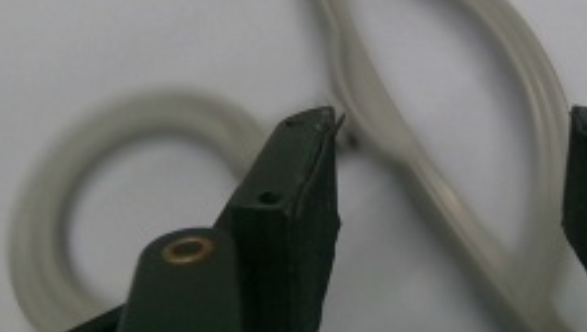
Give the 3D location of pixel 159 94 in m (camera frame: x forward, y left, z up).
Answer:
(0.156, 0.034, 0.019)

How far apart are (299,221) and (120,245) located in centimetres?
8.0

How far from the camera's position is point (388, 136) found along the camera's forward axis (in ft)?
0.462

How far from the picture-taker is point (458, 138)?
0.450 ft

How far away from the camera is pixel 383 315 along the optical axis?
0.127 metres

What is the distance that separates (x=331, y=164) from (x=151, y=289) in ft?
0.130

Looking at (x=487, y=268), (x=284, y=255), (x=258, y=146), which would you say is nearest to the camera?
(x=284, y=255)

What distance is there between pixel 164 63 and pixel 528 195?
10.1 cm

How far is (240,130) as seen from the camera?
5.83 inches

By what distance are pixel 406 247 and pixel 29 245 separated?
0.089 metres

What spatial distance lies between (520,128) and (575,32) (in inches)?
1.33

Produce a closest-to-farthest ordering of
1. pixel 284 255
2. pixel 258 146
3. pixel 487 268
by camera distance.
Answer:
1. pixel 284 255
2. pixel 487 268
3. pixel 258 146

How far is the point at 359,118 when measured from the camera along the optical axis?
0.143m

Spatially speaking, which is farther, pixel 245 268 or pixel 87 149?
pixel 87 149

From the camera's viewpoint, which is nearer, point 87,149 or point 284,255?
point 284,255

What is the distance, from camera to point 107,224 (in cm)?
14.6

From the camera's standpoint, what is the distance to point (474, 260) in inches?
4.96

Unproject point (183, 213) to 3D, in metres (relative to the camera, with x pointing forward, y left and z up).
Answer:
(0.144, 0.026, -0.011)

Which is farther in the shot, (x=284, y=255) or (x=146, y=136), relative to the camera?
(x=146, y=136)

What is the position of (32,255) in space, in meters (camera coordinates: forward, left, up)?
(0.147, 0.060, -0.020)

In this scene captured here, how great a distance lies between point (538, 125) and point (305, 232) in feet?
0.268

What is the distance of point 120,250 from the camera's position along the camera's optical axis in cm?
14.4

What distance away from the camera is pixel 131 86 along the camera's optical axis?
6.22 inches
